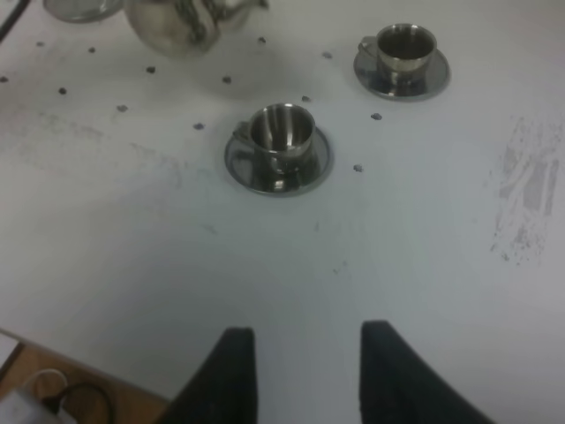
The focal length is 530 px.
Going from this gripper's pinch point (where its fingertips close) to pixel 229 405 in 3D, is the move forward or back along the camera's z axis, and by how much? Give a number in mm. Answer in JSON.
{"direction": "back", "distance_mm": 35}

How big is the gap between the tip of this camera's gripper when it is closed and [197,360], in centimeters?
26.5

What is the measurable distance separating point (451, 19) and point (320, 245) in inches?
13.47

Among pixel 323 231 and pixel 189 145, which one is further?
pixel 189 145

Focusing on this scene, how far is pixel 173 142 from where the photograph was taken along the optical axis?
497mm

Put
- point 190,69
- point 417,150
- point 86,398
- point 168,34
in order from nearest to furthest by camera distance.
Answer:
point 86,398 → point 168,34 → point 417,150 → point 190,69

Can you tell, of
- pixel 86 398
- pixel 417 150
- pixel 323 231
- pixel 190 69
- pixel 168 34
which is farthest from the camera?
pixel 190 69

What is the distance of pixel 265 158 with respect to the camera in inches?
17.48

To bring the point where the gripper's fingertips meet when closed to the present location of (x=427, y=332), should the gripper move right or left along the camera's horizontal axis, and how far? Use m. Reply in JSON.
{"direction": "right", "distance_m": 0.098}

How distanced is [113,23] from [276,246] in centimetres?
36.5

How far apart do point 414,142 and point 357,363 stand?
220 millimetres

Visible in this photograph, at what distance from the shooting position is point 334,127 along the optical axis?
1.650 ft

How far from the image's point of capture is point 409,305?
388 mm

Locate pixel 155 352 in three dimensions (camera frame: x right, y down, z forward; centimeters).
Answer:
(-8.7, 9.5, 37.2)

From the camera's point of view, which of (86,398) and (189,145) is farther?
(189,145)

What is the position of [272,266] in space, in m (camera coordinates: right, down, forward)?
(-0.006, 0.039, 0.412)

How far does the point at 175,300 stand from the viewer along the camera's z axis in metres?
0.40

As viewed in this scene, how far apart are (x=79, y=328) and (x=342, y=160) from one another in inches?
10.08

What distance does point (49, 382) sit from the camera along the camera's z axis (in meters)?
0.36

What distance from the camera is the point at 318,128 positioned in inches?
19.78

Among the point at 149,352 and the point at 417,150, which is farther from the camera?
the point at 417,150

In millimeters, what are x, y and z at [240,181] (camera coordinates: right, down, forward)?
(-34, -30, 458)

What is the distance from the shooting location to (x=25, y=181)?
47.3 centimetres

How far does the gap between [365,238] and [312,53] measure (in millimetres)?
245

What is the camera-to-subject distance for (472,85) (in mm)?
532

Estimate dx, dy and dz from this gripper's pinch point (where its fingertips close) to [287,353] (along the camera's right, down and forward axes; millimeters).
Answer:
(0, 65, 248)

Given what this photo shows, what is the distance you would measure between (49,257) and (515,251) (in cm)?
36.3
